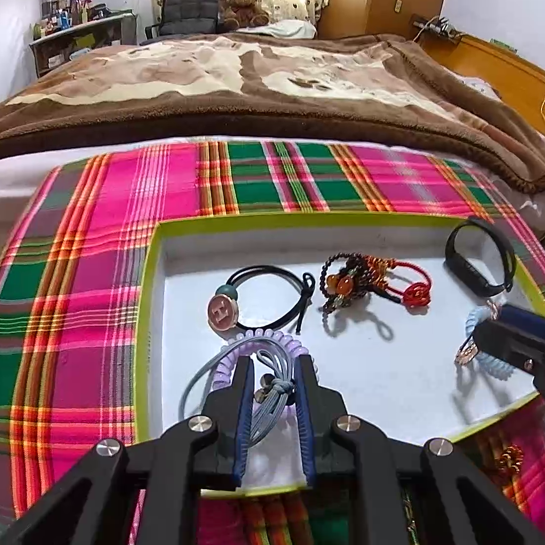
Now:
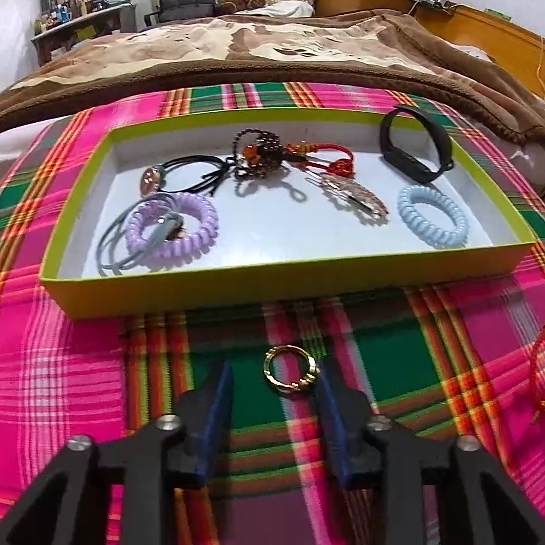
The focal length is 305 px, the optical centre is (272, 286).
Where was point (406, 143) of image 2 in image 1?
[461, 240]
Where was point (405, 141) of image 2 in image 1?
[464, 242]
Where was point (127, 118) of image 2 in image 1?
[157, 180]
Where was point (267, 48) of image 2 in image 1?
[281, 78]
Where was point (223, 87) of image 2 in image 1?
[263, 146]
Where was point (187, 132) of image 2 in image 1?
[251, 233]
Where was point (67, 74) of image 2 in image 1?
[68, 92]
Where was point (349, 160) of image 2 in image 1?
[426, 285]
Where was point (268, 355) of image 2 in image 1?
hidden
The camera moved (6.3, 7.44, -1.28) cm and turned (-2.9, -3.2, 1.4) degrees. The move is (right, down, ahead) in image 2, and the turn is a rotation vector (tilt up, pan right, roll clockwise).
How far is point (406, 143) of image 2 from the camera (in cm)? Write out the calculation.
In image 1: (461, 240)
Lens distortion: too large to triangulate
Depth by eye ≈ 23.2 cm
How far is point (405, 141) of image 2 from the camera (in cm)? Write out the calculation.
In image 1: (464, 242)
Lens distortion: too large to triangulate
Depth by eye ≈ 23.0 cm
